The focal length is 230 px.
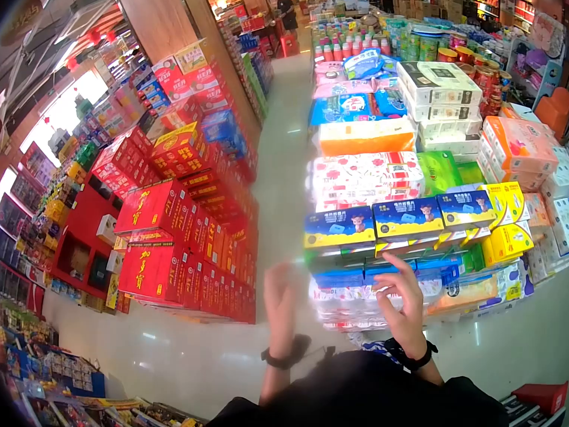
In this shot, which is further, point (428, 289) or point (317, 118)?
point (317, 118)

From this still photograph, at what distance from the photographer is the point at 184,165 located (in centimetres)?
129.8

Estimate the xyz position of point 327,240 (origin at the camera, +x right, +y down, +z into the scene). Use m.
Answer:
(0.077, 0.048, 0.406)

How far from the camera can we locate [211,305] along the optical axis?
3.634 feet

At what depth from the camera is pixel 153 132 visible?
172.0 cm

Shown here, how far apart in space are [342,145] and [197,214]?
820mm

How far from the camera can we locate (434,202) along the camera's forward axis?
1.222 ft

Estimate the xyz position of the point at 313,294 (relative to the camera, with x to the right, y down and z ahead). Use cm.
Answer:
(8.7, 25.0, 67.3)

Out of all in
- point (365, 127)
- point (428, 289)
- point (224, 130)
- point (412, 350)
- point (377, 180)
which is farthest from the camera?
point (224, 130)

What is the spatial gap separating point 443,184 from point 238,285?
4.424ft

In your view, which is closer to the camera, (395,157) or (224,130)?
(395,157)

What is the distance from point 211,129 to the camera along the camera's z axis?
1789 mm

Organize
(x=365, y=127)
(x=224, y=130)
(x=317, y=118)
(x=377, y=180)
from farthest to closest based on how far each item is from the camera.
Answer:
(x=224, y=130) > (x=317, y=118) > (x=365, y=127) > (x=377, y=180)

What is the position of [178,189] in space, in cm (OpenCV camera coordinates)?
(-51.9, -11.1, 102.5)

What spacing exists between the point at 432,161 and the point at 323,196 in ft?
1.804

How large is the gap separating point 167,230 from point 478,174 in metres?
1.564

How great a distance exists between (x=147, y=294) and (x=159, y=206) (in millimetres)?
412

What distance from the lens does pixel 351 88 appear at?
1.297 m

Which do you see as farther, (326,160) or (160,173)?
(160,173)

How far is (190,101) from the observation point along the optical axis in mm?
1713

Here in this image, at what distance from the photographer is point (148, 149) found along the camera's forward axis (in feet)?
4.244

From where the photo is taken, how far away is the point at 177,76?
153.3 cm

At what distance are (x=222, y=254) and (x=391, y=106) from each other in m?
1.339
